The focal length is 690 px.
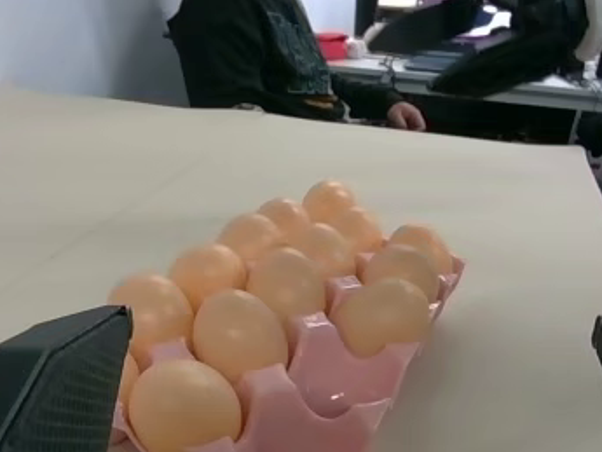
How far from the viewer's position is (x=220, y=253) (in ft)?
0.994

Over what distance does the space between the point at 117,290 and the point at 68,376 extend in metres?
0.205

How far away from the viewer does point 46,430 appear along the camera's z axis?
70 mm

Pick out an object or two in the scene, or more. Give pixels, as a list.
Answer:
- person (253, 18)

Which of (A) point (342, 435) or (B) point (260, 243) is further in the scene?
(B) point (260, 243)

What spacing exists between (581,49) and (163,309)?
0.260 m

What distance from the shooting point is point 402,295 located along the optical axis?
0.290 m

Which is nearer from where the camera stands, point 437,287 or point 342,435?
point 342,435

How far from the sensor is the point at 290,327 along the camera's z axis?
0.281 m

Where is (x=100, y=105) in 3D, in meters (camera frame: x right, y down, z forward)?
(-0.259, -0.154, 0.909)

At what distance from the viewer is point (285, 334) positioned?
278mm

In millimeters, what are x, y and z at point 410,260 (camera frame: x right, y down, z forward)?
(50, 17, 319)

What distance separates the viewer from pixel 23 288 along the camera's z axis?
16.13 inches

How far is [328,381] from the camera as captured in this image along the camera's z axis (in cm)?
26.5

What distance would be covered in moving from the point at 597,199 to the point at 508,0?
323mm

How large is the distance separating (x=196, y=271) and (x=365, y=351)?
0.079m

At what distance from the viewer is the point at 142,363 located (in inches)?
10.43
